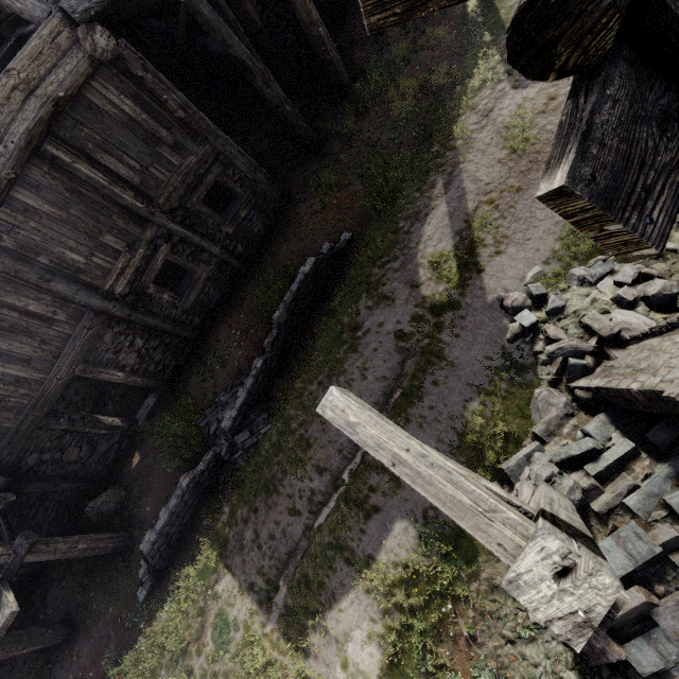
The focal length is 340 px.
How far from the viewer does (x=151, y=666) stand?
677cm

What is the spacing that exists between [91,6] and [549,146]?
9157 mm

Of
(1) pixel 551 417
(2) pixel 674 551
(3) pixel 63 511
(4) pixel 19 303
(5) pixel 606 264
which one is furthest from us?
(3) pixel 63 511

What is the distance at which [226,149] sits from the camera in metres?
8.70

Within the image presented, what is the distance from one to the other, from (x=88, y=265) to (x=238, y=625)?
317 inches

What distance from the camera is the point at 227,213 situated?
380 inches

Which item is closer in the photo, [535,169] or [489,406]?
[489,406]

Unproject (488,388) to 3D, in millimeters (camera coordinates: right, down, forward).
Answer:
(2629, 870, 5988)

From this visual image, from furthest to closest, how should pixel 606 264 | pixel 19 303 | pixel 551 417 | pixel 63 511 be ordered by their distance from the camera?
pixel 63 511 > pixel 19 303 > pixel 606 264 > pixel 551 417

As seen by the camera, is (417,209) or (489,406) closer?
(489,406)

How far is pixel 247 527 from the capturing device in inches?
278

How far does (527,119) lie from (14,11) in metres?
10.4

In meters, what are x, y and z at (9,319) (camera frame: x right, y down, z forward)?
(-6.80, -0.40, 6.98)

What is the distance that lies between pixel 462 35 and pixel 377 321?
9.11 m

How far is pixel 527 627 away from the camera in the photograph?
15.5ft

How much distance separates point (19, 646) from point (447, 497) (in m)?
11.1

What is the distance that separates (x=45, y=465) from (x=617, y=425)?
39.5 feet

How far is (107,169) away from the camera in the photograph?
23.7ft

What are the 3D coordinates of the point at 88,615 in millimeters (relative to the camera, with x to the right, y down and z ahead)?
(-5930, 6532, 8023)

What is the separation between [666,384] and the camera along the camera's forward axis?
399 cm

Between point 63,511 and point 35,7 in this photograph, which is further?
point 63,511

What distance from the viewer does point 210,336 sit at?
10.0 meters

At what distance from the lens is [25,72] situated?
5941mm
